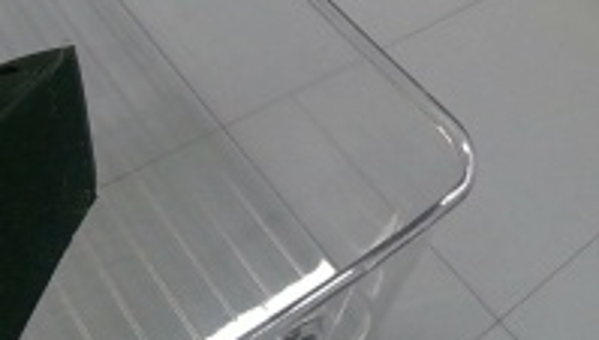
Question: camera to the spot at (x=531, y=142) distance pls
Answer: It's roughly 20.5 cm from the lens.

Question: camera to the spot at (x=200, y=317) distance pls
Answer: It's roughly 16.6 cm from the lens.

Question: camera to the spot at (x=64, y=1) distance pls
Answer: It's roughly 22.4 cm from the lens.

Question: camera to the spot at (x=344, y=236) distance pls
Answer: It's roughly 17.9 cm from the lens.

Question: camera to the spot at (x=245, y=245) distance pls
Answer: It's roughly 17.6 cm from the lens.

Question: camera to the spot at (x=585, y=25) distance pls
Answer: It's roughly 24.1 cm from the lens.

